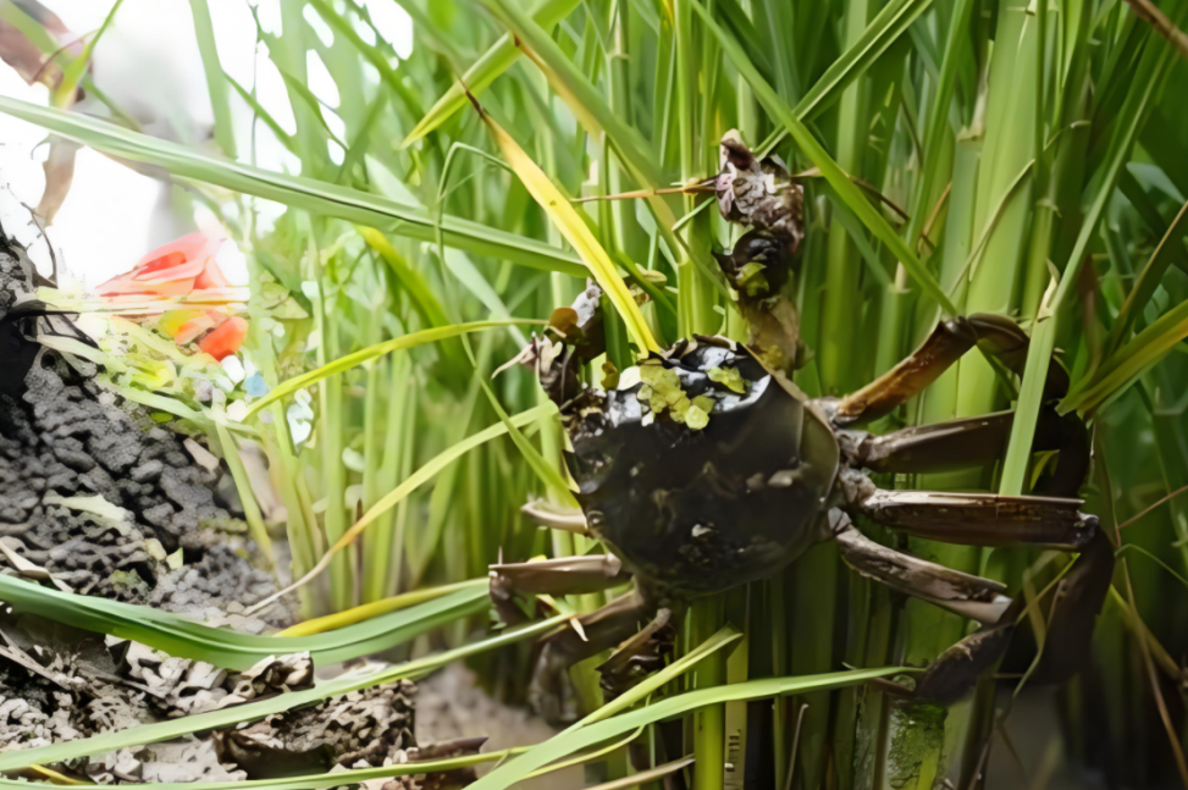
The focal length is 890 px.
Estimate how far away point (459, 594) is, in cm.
22.8
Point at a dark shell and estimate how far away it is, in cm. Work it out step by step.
Pixel: (702, 476)
Endpoints: (570, 471), (834, 476)
Apparent size = √((834 - 570)² + (476 - 471)²) = 264 px
Real size ≈ 5.9 cm
Distance = focal length × real size / apparent size = 890 × 5.9 / 264 = 19.9 cm
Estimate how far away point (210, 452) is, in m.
0.237
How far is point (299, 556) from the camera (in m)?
0.236
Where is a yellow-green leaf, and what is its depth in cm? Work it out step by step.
Pixel: (574, 233)
Endpoints: (476, 101), (657, 351)
Apparent size = √((657 - 476)² + (351 - 101)²) = 309 px
Real size ≈ 6.9 cm
Distance = focal length × real size / apparent size = 890 × 6.9 / 309 = 19.9 cm
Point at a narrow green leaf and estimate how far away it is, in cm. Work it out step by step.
Pixel: (1076, 263)
Endpoints: (999, 490), (1186, 6)
Apparent size = √((1186 - 999)² + (490 - 6)²) = 519 px
Real size ≈ 10.6 cm
Distance = focal length × real size / apparent size = 890 × 10.6 / 519 = 18.2 cm
